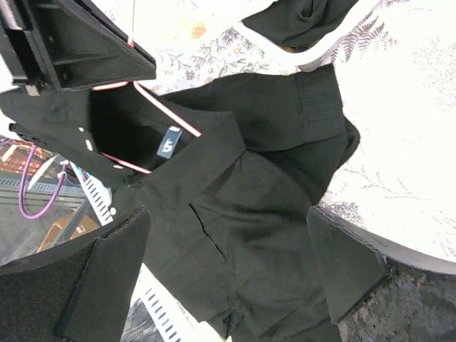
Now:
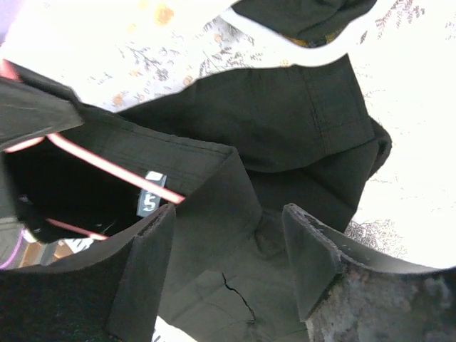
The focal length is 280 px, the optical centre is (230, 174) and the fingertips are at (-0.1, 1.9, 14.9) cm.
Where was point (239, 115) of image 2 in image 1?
[242, 106]
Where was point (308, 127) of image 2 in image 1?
[293, 120]
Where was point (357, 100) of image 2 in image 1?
[336, 102]
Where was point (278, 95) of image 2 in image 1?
[275, 94]
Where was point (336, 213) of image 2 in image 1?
[309, 191]
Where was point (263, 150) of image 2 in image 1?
[257, 134]
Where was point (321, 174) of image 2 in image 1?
[299, 157]
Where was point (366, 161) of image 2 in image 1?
[337, 150]
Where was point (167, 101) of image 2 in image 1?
[189, 93]
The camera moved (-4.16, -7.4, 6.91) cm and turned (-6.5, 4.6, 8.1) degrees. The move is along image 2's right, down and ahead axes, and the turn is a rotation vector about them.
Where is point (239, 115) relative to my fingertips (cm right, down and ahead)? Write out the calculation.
Match in image 1: (242, 106)
Lens distortion: small
Corrected for the turn = (242, 106) rotated by (6.5, -4.6, -8.1) degrees = (207, 72)
Shift in y = 72 - 115 = -43 px
Pixels from centre = 72 - 174 = -102 px
Depth = (focal length * move down - pixels from centre * move ahead) / shift = (280 * (-7.4) - (-102) * 6.91) / (-43) = (-2072 - (-704.82)) / (-43) = -1367.18 / (-43) = 31.8 cm
Right of the camera = (x - centre x) * depth / focal length = (239 - 230) * 31.8 / 280 = 1.0 cm
Down from the camera = (y - centre y) * depth / focal length = (115 - 174) * 31.8 / 280 = -6.7 cm
Offset = (right, down, depth) - fingertips = (1.0, -6.7, 31.8) - (-0.1, 1.9, 14.9) = (1.1, -8.6, 16.9) cm
Between the fingers? no
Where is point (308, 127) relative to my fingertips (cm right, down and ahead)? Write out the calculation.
Match in image 1: (293, 120)
Lens distortion: small
Corrected for the turn = (293, 120) rotated by (6.5, -4.6, -8.1) degrees = (261, 80)
Shift in x = 261 - 308 = -47 px
Pixels from centre = 261 - 230 = 31 px
Depth = (focal length * move right - pixels from centre * move ahead) / shift = (280 * (-4.16) - 31 * 6.91) / (-47) = (-1164.8 - 214.21) / (-47) = -1379.01 / (-47) = 29.3 cm
Right of the camera = (x - centre x) * depth / focal length = (308 - 230) * 29.3 / 280 = 8.2 cm
Down from the camera = (y - centre y) * depth / focal length = (127 - 174) * 29.3 / 280 = -4.9 cm
Offset = (right, down, depth) - fingertips = (8.2, -4.9, 29.3) - (-0.1, 1.9, 14.9) = (8.3, -6.8, 14.4) cm
Between the fingers? no
